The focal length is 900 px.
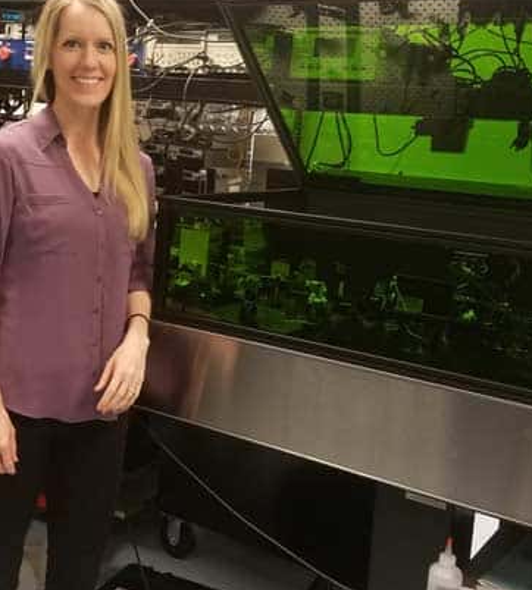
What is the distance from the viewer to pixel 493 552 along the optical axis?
1.56m

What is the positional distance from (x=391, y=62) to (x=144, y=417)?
1.20m

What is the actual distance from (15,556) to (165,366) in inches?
17.3

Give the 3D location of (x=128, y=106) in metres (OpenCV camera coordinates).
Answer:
(-0.23, -0.31, 1.51)

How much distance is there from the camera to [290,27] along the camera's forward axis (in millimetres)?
1643

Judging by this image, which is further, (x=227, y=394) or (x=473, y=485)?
(x=227, y=394)

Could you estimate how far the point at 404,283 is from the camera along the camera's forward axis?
1.49 m

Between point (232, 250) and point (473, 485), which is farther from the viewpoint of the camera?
point (232, 250)

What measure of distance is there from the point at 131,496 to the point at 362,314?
130 centimetres

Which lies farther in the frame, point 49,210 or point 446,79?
point 446,79

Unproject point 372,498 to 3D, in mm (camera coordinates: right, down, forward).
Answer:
(270, 516, 2273)

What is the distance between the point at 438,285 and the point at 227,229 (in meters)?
0.39

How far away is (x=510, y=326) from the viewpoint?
1430 millimetres

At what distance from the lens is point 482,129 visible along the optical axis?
5.52ft

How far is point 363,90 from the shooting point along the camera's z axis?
1753 mm

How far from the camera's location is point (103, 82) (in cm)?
145

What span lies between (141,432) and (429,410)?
4.87ft

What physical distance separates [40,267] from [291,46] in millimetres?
650

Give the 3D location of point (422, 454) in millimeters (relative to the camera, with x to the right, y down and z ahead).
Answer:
(243, 248, 1402)

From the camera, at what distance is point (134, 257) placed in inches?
62.0

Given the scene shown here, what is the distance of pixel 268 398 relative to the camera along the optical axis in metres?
1.57
